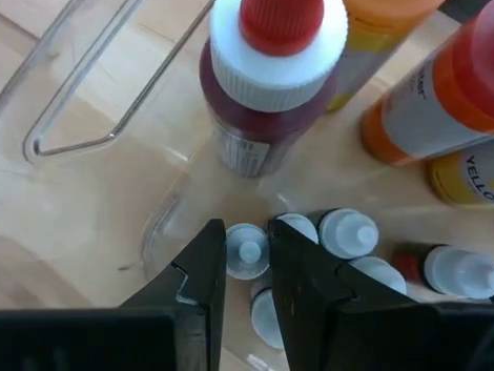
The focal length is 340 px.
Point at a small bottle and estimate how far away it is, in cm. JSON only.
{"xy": [454, 270], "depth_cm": 11.7}
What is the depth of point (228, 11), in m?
0.070
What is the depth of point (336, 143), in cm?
16.6
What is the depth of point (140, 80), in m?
0.173
